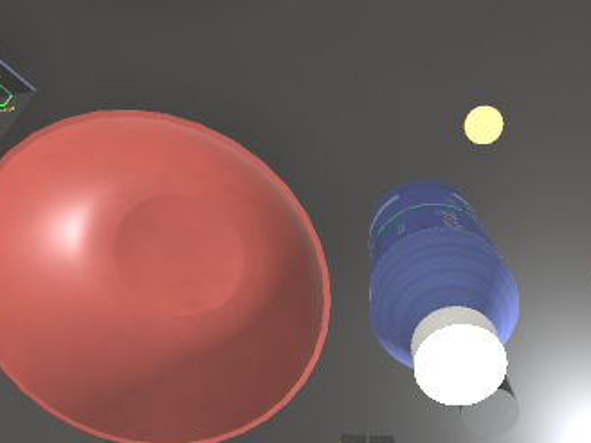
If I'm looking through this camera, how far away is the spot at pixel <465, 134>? 296 mm, roughly.
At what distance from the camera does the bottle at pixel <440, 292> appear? It's roughly 202 mm from the lens.
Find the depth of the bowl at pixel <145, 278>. Around 337 mm.
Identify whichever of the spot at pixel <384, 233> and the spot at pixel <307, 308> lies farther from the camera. My answer is the spot at pixel <307, 308>.
